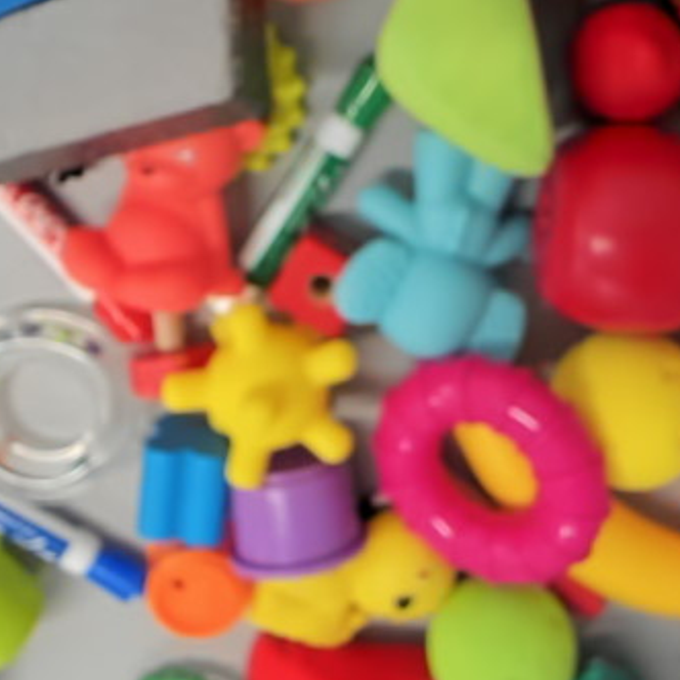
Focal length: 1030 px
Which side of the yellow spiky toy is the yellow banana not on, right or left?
left
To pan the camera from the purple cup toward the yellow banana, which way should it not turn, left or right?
left
